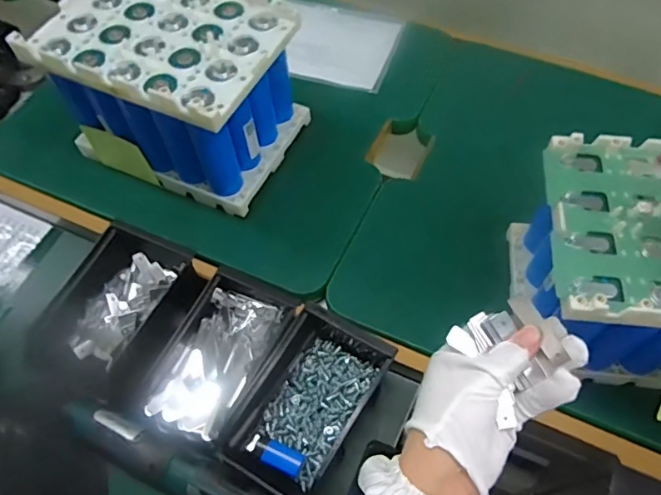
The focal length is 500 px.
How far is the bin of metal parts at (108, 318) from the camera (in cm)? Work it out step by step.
Endpoints: (164, 241), (54, 403)
True size ≈ 21.2 cm
Apparent size = √((164 − 54)² + (403 − 241)²) = 196 px
Depth = focal length × true size / apparent size = 500 × 21.2 / 196 = 54.1 cm
